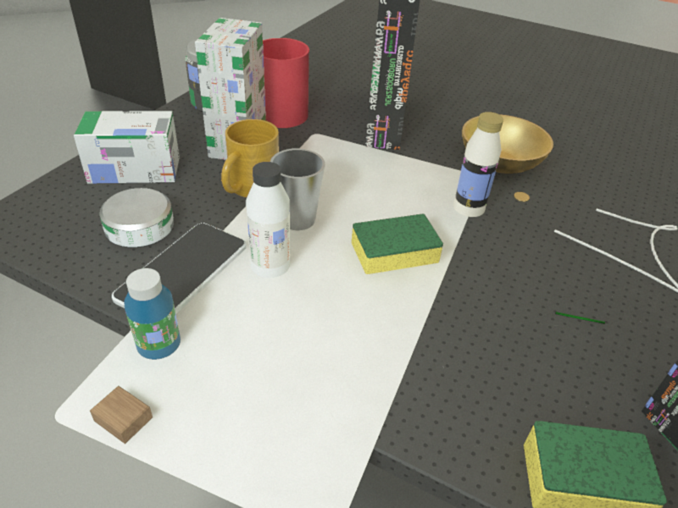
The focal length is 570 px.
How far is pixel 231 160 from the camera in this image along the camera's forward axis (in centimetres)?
73.4

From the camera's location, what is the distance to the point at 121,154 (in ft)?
2.541

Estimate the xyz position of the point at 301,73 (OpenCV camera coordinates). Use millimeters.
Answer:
(-59, -283, 896)

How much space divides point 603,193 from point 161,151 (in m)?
0.638

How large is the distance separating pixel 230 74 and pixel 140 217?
0.230 metres

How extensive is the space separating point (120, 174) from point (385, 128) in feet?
1.292

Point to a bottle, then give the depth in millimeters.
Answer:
[151,315], 539 millimeters

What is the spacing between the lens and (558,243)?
753 mm

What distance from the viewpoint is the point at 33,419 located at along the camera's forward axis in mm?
1413

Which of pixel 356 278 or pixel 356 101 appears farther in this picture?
pixel 356 101

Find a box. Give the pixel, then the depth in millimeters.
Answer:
(230, 78), 773 millimeters

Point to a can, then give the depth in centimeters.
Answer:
(136,218), 69.3 centimeters

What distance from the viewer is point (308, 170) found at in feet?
2.431

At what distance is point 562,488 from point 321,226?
16.63 inches

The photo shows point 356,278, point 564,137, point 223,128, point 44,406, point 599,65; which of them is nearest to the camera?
point 356,278

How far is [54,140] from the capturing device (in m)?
2.374

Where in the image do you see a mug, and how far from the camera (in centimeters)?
[247, 153], 74.6 centimeters

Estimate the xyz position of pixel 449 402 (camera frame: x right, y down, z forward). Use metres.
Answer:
(0.108, 0.145, 0.560)

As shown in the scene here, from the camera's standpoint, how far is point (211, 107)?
2.647 feet

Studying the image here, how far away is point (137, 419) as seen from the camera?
509 mm
